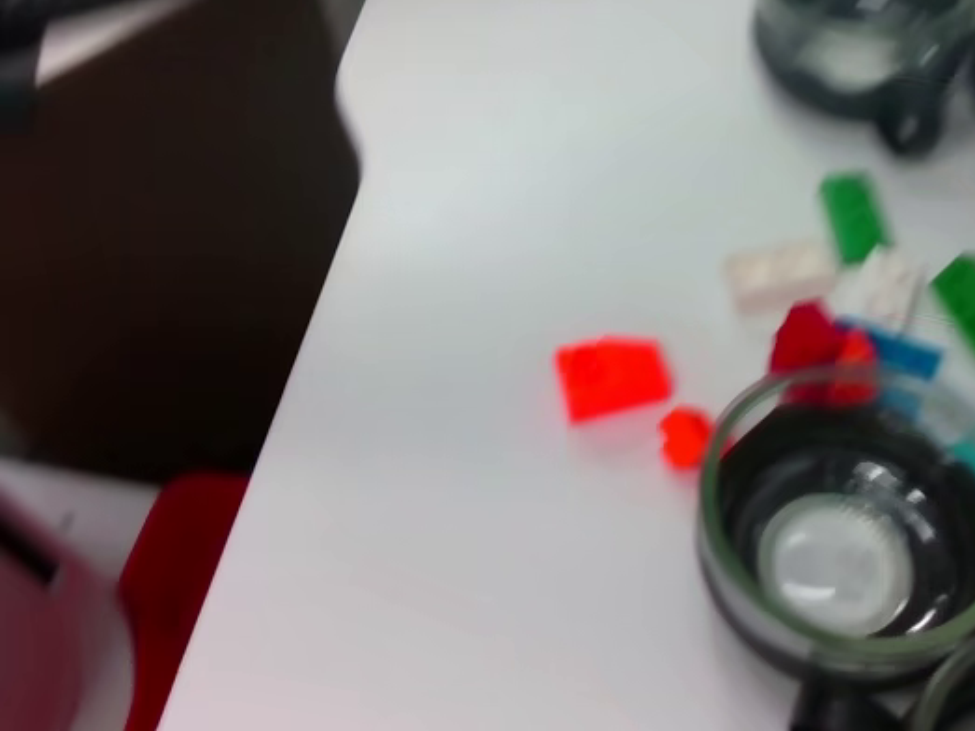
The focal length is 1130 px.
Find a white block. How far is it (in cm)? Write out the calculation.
Location: (796, 273)
Opposite edges: (731, 287), (835, 266)
Size in the image = √((835 - 731)² + (287 - 266)²) = 106 px
True size ≈ 3.4 cm
Depth = focal length · true size / size in the image = 1130 · 3.4 / 106 = 36.2 cm
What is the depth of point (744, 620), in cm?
27.5
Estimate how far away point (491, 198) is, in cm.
38.5
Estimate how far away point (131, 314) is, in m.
0.855
